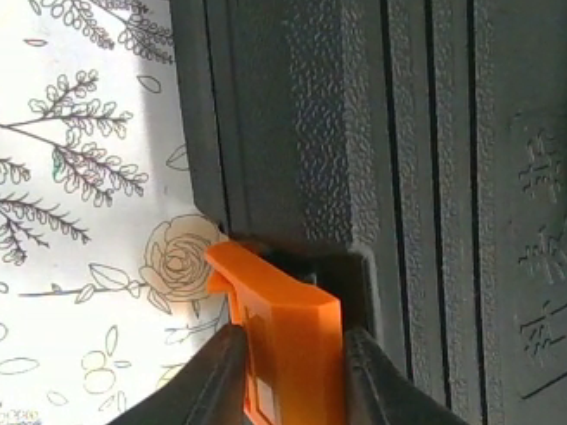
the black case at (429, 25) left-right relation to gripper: right
